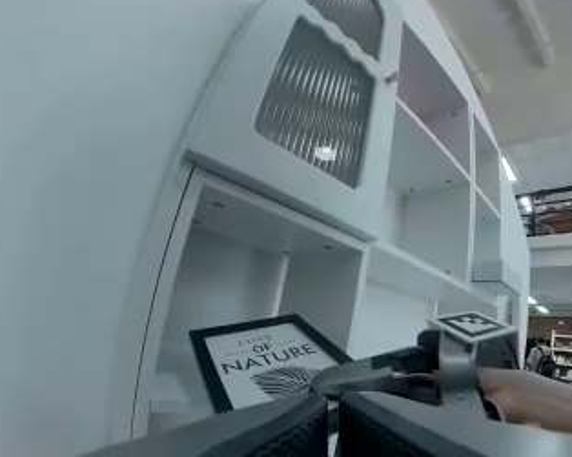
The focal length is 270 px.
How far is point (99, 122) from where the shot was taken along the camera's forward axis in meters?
0.473

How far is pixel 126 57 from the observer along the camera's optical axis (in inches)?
20.11

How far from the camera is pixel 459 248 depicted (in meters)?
0.663

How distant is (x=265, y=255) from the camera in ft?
1.944

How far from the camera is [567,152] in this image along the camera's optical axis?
3806 millimetres

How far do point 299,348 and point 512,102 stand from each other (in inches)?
256.94

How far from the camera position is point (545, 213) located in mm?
3631

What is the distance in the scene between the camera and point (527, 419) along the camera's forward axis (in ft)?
0.426

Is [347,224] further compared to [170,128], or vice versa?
[170,128]

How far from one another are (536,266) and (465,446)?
4871 millimetres

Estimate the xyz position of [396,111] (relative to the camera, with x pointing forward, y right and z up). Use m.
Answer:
(0.557, 0.234, 0.262)

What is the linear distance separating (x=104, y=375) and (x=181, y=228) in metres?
0.343

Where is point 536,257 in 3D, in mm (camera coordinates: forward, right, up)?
(3177, 3802, -347)

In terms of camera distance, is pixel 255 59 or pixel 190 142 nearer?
pixel 190 142

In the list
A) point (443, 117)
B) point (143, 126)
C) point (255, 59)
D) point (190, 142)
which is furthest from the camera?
point (443, 117)

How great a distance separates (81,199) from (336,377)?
1.641 ft

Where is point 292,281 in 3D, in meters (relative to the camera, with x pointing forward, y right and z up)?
(0.566, 0.012, -0.110)

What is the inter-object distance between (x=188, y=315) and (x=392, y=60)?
0.661 m

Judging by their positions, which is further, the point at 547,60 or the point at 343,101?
the point at 547,60

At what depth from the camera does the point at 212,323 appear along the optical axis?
1.686ft

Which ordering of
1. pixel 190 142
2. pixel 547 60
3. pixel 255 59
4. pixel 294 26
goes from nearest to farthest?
pixel 190 142 → pixel 255 59 → pixel 294 26 → pixel 547 60

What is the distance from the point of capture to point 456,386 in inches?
6.17

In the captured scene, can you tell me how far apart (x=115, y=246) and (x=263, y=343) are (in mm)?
328
